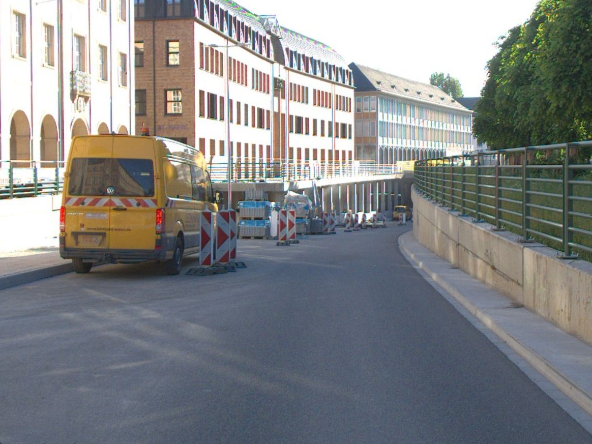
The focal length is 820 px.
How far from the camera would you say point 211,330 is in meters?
9.22

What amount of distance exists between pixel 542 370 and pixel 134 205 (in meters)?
9.23

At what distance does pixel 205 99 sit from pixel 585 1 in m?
46.3

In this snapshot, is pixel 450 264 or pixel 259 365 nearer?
pixel 259 365

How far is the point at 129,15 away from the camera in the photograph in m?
53.9

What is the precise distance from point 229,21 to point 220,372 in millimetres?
71753

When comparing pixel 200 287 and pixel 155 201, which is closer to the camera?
pixel 200 287

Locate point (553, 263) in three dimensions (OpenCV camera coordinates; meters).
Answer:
(2.91, 0.45, 9.19)

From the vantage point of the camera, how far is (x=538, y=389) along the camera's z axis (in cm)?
659

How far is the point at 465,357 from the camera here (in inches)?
307

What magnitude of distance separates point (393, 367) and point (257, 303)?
4.50 meters

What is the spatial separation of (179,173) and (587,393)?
11072 mm

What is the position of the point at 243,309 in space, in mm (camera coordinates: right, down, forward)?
(-689, 1106, 11005)

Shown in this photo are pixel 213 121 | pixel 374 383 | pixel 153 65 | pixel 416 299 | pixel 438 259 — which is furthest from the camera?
pixel 213 121

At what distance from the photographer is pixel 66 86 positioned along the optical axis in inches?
1742

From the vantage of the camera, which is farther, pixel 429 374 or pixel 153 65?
pixel 153 65

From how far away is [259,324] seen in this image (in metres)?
9.73

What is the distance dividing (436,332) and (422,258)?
1007cm

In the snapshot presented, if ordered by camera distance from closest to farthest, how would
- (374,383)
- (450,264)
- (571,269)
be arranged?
(374,383) < (571,269) < (450,264)

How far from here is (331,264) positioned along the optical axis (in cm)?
1874

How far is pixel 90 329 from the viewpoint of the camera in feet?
30.6

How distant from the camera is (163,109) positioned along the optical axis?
66.8 m

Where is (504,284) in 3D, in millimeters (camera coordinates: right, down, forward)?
(3058, 875, 12001)
